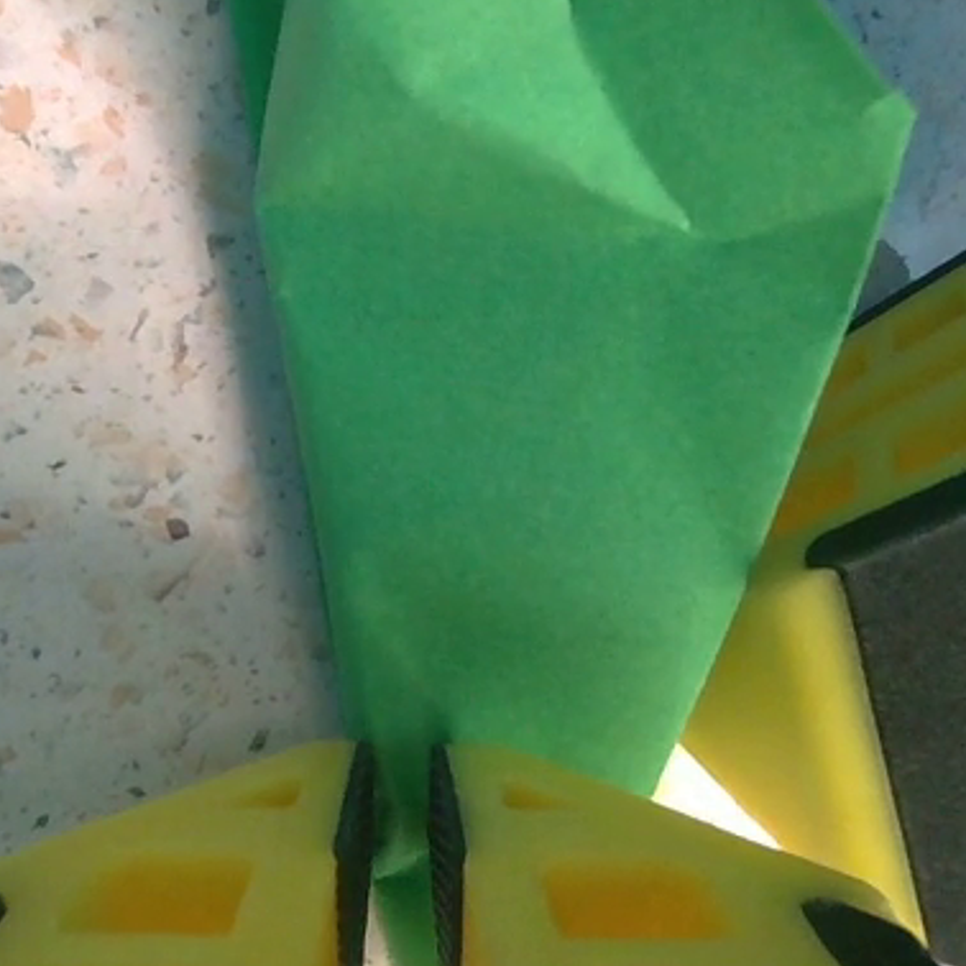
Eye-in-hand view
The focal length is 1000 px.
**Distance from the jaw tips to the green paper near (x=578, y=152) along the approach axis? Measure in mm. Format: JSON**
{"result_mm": 16}

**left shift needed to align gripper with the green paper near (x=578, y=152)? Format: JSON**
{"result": false}

